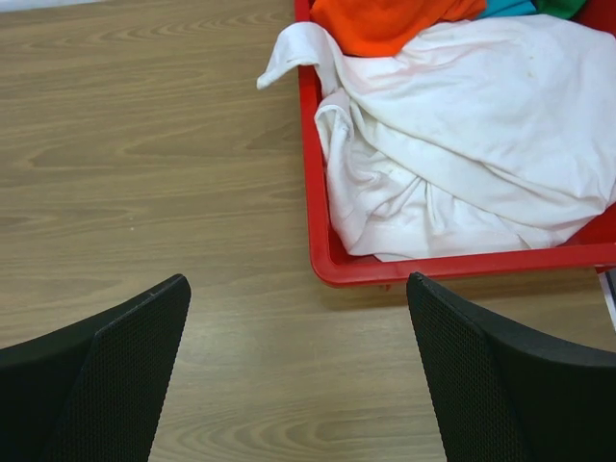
Of point (296, 273) and point (84, 180), the more remote from the camera is point (84, 180).
Of point (317, 437) and point (495, 388), the more distant from the viewpoint is point (317, 437).
Point (517, 279) and point (84, 86) are 508 mm apart.
Point (526, 441) lies at roughly 68 mm from the camera.
Looking through the camera, point (517, 279) is about 323 mm away.
From the viewpoint of this photo, point (84, 86) is 441 mm away.
